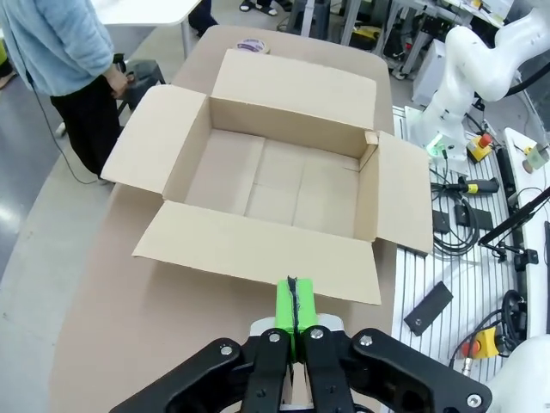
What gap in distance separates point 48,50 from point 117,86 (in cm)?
33.4

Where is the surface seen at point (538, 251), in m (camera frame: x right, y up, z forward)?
(0.839, -0.130, 0.721)

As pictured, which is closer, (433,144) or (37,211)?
(433,144)

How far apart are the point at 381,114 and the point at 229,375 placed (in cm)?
80.5

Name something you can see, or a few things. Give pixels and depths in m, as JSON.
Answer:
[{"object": "open cardboard box", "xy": [284, 163], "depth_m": 0.662}]

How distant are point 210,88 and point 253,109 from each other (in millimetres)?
213

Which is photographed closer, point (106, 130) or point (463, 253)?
point (463, 253)

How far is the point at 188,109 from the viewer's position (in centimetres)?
56.4

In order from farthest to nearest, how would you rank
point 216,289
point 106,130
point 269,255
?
point 106,130 → point 216,289 → point 269,255

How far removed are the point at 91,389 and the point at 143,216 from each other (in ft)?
1.140

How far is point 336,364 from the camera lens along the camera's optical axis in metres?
0.083

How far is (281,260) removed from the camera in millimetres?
455

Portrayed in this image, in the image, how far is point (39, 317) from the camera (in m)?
1.203

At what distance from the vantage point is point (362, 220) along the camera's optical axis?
0.571 meters

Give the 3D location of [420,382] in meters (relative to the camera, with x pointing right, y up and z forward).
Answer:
(0.043, -0.049, 0.073)

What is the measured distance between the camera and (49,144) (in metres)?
1.677

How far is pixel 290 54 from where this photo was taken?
0.853 meters

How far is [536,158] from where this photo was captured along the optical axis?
0.812m
